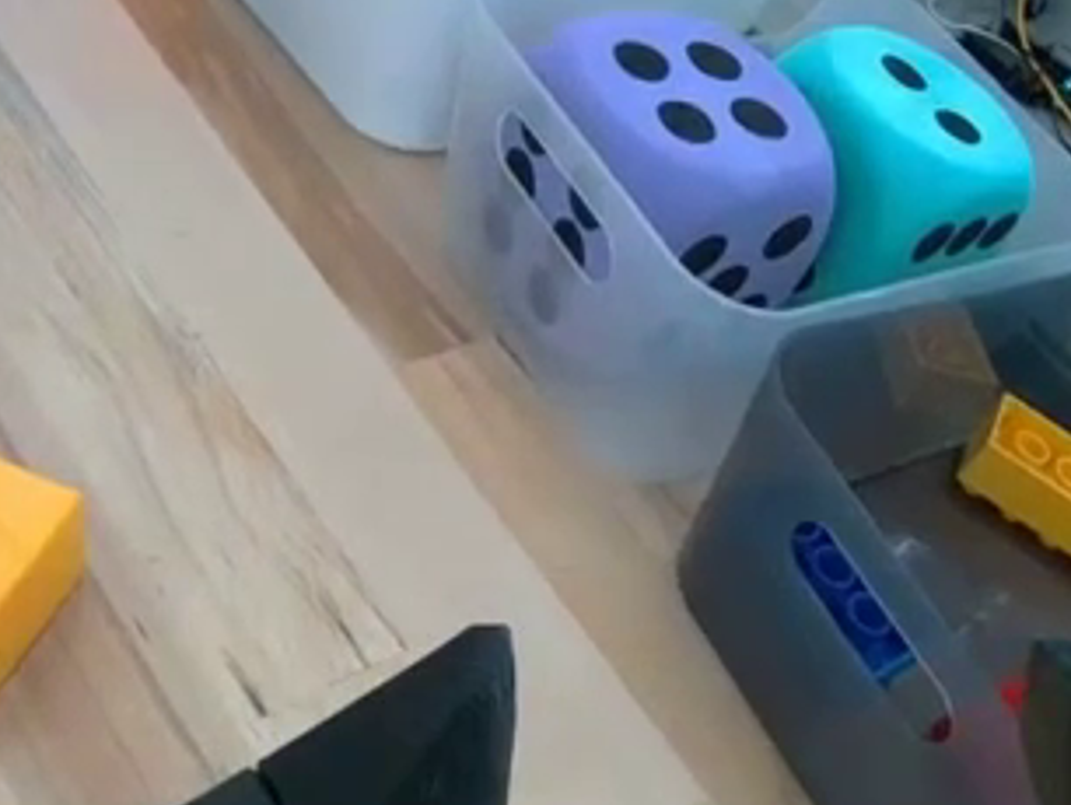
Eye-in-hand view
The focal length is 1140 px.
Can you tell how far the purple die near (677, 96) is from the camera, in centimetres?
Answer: 31.2 cm
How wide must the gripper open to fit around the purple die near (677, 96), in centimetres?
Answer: 9.1 cm
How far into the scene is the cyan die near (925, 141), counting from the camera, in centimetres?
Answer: 34.9 cm
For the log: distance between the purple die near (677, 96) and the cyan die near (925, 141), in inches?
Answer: 3.3 in
